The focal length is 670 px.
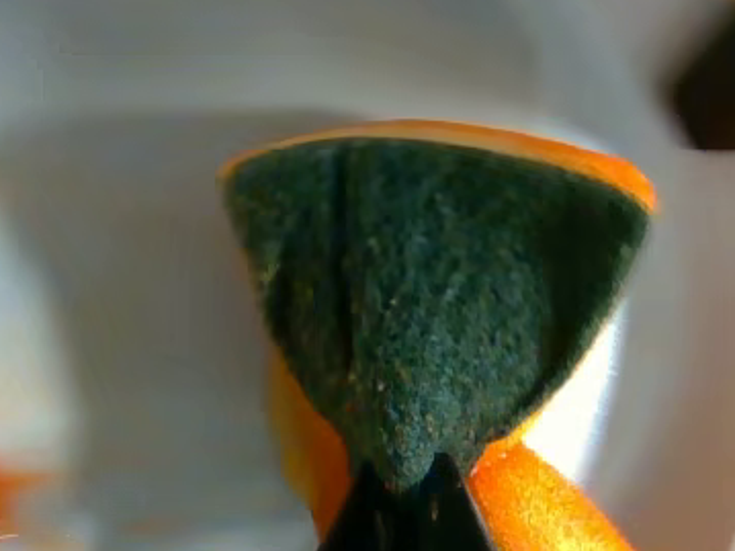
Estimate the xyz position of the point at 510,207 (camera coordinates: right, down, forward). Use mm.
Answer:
(19, -9, 86)

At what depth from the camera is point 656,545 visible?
164 mm

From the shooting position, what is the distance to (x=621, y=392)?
0.16m

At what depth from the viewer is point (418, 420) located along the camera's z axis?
0.08 metres

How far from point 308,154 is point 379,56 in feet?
0.21

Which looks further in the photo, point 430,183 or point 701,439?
point 701,439

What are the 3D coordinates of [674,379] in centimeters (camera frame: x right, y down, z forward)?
(8.2, 2.8, 17.1)

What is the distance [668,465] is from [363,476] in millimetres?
115

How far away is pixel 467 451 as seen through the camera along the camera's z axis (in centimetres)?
8.5

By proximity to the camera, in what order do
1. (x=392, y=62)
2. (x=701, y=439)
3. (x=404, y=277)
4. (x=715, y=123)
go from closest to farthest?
(x=404, y=277) < (x=715, y=123) < (x=392, y=62) < (x=701, y=439)

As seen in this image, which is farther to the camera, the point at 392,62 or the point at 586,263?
the point at 392,62

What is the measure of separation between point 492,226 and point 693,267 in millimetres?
118

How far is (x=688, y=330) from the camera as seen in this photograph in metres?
0.17

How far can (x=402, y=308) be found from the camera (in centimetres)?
8.2

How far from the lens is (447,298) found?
83mm

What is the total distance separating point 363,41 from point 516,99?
42 mm

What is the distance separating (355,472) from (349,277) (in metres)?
0.03

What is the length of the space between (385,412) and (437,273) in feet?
0.06

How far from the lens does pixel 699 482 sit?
0.561 feet

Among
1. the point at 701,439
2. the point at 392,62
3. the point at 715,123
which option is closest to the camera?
the point at 715,123

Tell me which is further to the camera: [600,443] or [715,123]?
[600,443]

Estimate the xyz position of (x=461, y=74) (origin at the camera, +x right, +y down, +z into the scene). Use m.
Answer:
(0.022, -0.047, 0.153)

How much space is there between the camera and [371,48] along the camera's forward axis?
5.61 inches
